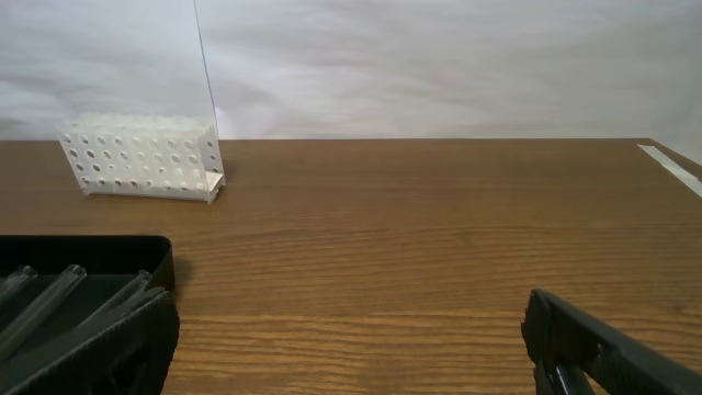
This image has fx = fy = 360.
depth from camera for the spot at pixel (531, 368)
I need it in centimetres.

26.7

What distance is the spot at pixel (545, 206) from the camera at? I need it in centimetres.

45.6

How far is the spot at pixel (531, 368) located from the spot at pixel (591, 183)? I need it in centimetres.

35.4

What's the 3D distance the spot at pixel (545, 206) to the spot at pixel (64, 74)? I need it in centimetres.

73.7

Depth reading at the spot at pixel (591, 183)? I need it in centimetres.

51.0

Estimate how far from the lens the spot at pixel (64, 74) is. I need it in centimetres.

55.8

